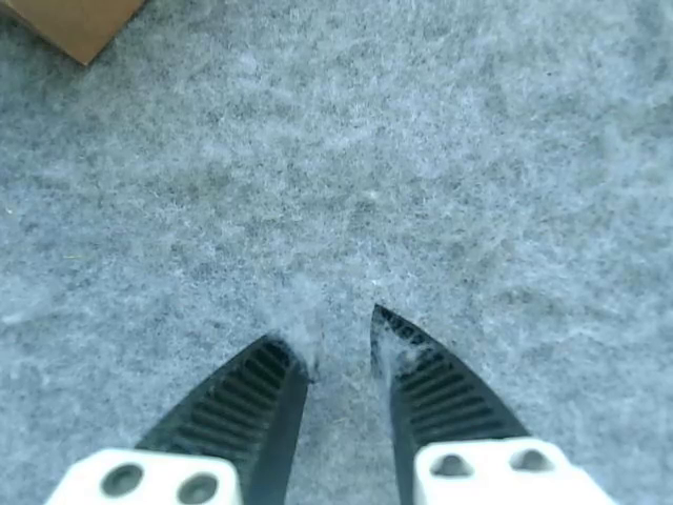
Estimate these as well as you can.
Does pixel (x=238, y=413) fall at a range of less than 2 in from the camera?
No
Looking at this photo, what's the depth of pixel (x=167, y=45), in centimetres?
14.4 cm
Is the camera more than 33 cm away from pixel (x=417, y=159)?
No
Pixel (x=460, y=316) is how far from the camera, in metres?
0.132 m
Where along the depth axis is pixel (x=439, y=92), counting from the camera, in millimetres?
137 mm
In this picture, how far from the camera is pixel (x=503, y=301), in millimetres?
131 mm
